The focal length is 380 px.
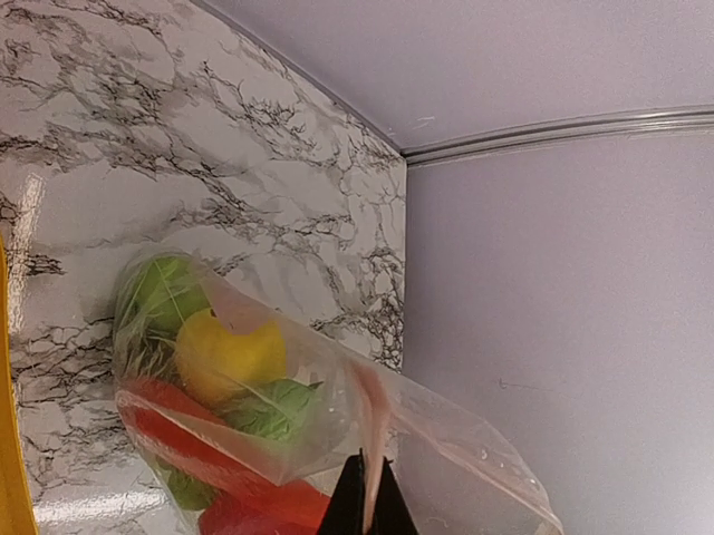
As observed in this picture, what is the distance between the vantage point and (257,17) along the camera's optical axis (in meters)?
0.385

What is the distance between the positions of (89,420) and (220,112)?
33.0cm

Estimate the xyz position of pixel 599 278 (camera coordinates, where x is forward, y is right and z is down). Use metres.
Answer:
(0.538, 0.388, 0.006)

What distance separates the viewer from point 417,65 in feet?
1.596

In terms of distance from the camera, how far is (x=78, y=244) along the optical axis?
24.1 cm

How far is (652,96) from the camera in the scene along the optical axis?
453 millimetres

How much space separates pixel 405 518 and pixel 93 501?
0.316 m

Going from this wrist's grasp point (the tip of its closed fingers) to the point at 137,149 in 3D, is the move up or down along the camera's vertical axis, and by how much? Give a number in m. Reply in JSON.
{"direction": "up", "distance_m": 0.166}

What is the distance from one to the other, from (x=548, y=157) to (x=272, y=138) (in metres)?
0.486

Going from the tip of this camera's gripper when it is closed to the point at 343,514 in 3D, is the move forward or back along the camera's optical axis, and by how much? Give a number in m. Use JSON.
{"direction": "back", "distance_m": 0.028}

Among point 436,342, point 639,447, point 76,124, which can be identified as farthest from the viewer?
point 436,342

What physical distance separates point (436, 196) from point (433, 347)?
0.292 m

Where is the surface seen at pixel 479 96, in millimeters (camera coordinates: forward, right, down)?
(547, 187, -290)

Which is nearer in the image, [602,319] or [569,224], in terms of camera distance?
[602,319]

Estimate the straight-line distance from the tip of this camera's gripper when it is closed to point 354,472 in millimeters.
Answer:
14

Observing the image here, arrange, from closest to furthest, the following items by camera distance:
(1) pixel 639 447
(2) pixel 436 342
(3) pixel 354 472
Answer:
(3) pixel 354 472 < (1) pixel 639 447 < (2) pixel 436 342

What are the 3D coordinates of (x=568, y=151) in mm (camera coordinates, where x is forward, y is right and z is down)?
(592, 372, -225)

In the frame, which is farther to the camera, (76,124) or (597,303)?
(597,303)

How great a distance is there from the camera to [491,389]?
61.1cm

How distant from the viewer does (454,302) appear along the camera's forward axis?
674mm

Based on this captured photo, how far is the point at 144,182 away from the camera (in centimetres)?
29.3

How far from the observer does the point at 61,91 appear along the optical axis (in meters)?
0.218

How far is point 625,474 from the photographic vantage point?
0.453 meters

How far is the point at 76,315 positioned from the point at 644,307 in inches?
28.45

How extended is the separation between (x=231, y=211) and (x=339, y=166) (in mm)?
216

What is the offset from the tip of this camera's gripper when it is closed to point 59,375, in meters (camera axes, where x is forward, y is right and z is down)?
(0.126, -0.236, 0.025)

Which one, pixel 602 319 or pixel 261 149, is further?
pixel 602 319
